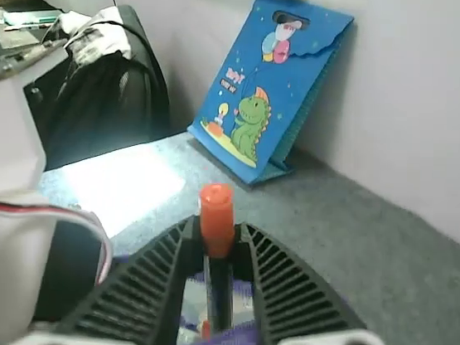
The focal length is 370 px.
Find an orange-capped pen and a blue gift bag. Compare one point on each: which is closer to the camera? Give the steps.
Orange-capped pen: pixel (215, 221), depth ≈ 11.9 cm
Blue gift bag: pixel (272, 89), depth ≈ 54.6 cm
Depths: 11.9 < 54.6
Answer: orange-capped pen
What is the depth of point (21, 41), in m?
1.18
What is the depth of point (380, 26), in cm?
46.6
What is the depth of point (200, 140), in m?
0.62
